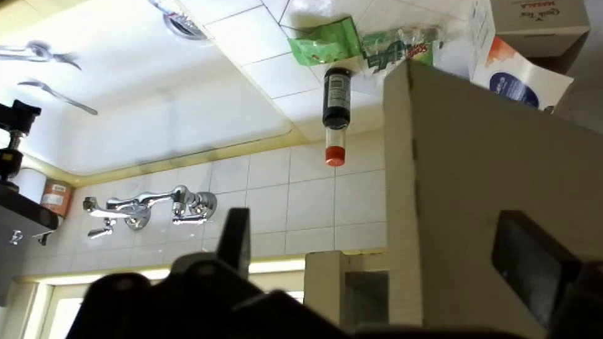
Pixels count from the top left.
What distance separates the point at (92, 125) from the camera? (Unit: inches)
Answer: 49.7 inches.
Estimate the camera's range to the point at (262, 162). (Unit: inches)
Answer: 41.1 inches.
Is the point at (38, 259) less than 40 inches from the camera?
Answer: No.
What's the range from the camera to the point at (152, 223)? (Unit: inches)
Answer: 43.7 inches.
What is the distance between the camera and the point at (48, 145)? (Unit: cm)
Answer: 119.9 centimeters.
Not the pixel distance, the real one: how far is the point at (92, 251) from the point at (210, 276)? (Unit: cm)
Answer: 118.8 centimeters.
